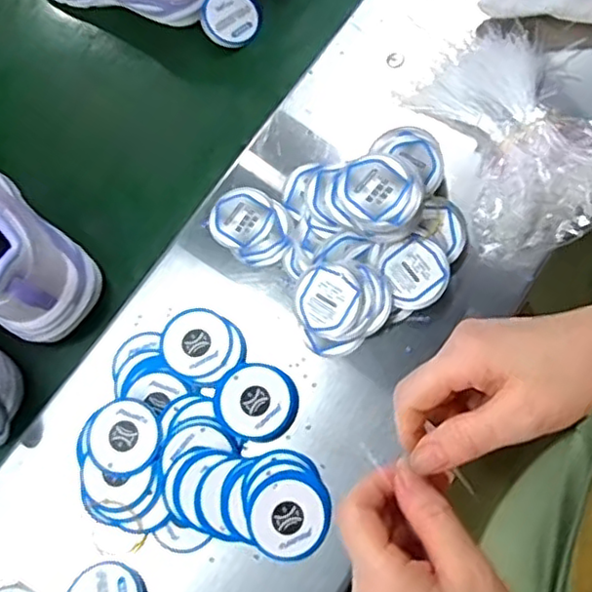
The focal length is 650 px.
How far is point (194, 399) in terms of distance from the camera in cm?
44.1

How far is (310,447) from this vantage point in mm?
426

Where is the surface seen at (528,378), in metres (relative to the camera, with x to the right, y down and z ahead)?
(0.107, 0.038, 0.291)

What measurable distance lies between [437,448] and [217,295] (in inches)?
8.35

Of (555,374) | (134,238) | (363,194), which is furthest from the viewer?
(134,238)

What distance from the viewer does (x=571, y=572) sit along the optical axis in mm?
447

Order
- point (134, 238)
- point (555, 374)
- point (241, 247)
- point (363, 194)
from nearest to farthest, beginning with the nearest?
1. point (555, 374)
2. point (363, 194)
3. point (241, 247)
4. point (134, 238)

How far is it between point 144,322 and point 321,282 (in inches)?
5.15

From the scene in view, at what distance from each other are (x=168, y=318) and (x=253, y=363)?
74mm

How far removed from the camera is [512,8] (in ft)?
1.510

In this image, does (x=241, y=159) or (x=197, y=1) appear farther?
(x=197, y=1)

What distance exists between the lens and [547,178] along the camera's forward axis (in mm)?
419

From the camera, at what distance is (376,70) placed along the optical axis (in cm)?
49.3

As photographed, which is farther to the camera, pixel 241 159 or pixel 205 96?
pixel 205 96

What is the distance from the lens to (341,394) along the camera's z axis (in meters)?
0.429

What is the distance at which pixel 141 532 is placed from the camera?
429 millimetres

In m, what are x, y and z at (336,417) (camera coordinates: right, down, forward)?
(0.027, 0.079, 0.426)

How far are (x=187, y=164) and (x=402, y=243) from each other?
0.674 ft

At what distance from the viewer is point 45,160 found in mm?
565

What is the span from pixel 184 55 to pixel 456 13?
0.234 m

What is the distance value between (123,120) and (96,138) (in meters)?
0.028

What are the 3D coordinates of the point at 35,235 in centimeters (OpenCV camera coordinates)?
(-18.3, -4.4, 47.2)

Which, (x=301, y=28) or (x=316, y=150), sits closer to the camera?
(x=316, y=150)
